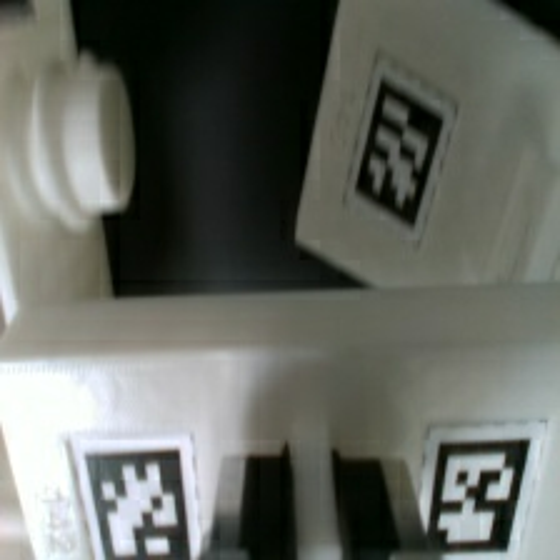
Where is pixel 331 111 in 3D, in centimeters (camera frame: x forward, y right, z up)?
(12.6, 1.5, 3.0)

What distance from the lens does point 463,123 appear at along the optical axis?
4.84 inches

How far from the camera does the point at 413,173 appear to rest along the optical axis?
0.127 metres

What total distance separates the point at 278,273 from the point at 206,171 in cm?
3.3

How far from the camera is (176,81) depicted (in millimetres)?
132

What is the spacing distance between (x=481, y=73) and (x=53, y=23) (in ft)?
0.437

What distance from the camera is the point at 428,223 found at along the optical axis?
130mm

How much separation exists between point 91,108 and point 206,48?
38mm

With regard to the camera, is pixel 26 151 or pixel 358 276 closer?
pixel 26 151

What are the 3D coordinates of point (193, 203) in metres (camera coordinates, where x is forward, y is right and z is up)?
(0.142, -0.032, 0.015)

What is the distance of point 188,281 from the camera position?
0.488 ft

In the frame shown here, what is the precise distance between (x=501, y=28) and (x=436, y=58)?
19 millimetres

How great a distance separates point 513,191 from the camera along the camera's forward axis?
4.96 inches

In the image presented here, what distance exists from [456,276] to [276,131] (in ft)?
0.219

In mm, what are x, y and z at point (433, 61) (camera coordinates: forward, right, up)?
(119, 45, 36)

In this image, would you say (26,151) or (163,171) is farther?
(163,171)

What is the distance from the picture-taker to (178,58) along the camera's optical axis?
0.131 m

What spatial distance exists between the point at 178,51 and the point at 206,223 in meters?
0.034

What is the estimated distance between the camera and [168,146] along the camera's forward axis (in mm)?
138

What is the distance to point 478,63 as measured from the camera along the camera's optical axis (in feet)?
0.392
